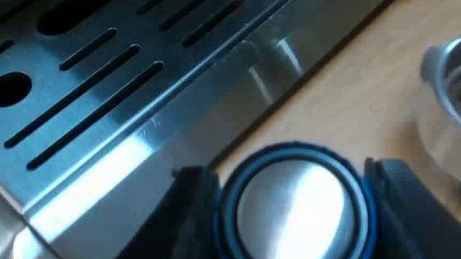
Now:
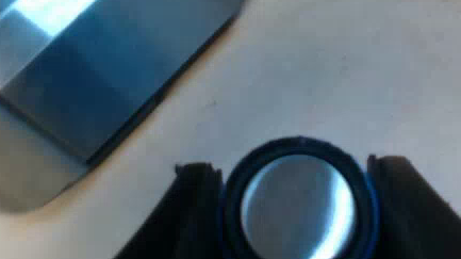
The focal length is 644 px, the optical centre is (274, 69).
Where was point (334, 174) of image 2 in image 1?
moved
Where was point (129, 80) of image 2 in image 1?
[124, 241]
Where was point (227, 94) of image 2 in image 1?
hidden
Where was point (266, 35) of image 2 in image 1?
hidden
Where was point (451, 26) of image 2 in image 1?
hidden
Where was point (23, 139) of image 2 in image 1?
out of view
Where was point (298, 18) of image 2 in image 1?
hidden
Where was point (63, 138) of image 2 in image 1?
out of view
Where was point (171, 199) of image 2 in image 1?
on the gripper
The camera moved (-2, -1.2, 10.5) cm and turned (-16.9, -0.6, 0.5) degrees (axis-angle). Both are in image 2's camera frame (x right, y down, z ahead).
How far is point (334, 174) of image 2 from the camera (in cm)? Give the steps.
Same point in image 1: it moved, so can't triangulate
Depth ≈ 10.1 cm
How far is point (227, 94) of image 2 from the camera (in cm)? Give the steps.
Same point in image 1: hidden, so can't triangulate
Depth ≈ 18.5 cm
